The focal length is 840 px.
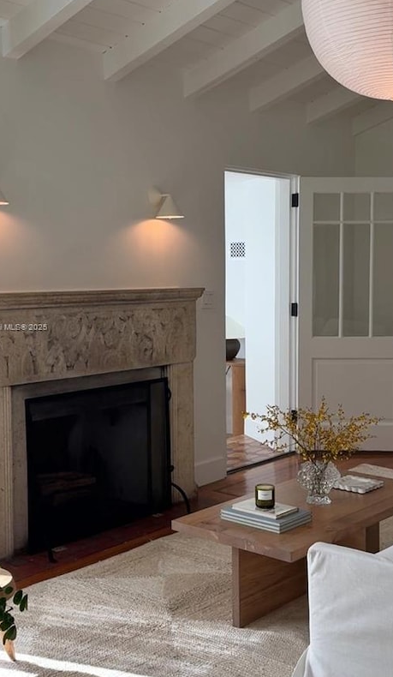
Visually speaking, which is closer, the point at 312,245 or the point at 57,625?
the point at 57,625

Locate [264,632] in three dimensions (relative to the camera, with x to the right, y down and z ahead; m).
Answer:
(0.26, 1.11, 3.19)

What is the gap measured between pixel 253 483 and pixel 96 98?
2.56 m

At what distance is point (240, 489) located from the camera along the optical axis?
5262 millimetres

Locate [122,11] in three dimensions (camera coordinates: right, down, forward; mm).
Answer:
(-376, -1667, 4273)

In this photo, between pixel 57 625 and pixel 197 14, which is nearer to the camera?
pixel 57 625

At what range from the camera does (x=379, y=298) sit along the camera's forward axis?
626 centimetres

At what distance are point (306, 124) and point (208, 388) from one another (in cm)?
219

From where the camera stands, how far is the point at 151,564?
3.92m

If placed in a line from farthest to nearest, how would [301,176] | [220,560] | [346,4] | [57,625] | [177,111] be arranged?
[301,176], [177,111], [220,560], [57,625], [346,4]

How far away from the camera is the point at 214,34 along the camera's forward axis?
4786 millimetres

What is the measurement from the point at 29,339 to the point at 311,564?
83.0 inches

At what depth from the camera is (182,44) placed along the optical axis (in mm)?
4822

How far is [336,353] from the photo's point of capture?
622 centimetres

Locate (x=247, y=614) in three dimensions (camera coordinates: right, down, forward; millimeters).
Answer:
(199, 1066, 3264)

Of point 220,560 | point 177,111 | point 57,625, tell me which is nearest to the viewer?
point 57,625

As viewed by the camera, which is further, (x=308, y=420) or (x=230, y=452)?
(x=230, y=452)

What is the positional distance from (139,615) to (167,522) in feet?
4.11

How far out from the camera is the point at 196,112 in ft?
17.1

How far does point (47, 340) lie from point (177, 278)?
1.22 metres

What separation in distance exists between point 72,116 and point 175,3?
2.57 ft

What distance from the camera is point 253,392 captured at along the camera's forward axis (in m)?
6.71

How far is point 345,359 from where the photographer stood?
20.4 feet
